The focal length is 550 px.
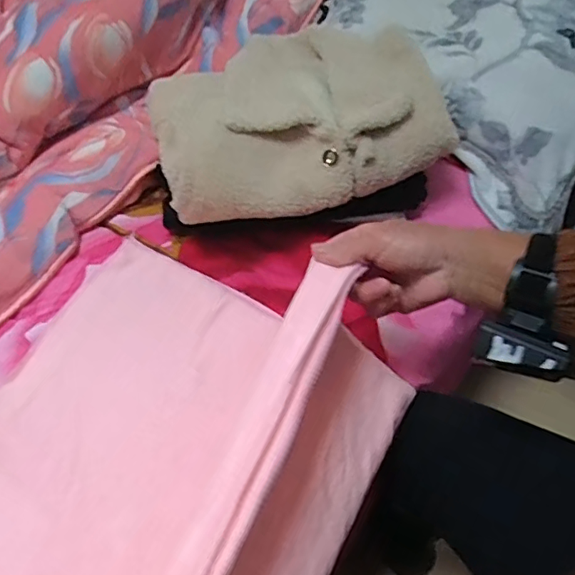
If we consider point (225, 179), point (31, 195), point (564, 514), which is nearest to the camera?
point (564, 514)

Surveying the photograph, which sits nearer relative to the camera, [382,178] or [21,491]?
[21,491]

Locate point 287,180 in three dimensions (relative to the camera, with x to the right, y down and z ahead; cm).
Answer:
(0.0, -12.2, 63.0)

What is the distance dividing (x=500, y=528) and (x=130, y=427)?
1.249 ft

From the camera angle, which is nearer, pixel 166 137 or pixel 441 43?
pixel 166 137

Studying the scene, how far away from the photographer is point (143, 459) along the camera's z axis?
54.0cm

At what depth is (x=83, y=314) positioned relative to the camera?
0.639 m

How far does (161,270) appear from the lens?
67.0cm

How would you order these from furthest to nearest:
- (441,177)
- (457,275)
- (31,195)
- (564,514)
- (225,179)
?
(441,177), (31,195), (225,179), (564,514), (457,275)

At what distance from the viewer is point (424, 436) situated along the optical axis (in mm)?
579

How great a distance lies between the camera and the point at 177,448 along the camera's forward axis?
1.792 ft

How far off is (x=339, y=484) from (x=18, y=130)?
59.8cm

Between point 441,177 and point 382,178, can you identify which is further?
point 441,177

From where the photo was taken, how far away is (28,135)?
73.4 centimetres

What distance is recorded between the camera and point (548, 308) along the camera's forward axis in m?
0.407

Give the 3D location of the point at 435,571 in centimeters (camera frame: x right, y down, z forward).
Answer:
(24.9, 47.8, 92.6)

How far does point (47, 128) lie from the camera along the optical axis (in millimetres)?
751

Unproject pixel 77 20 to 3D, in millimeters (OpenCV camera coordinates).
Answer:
(-274, -349, 719)

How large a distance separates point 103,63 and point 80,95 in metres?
0.054

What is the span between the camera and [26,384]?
0.589 m

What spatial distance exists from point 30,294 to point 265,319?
288mm

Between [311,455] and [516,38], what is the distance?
2.065 feet

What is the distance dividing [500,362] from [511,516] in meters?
0.210
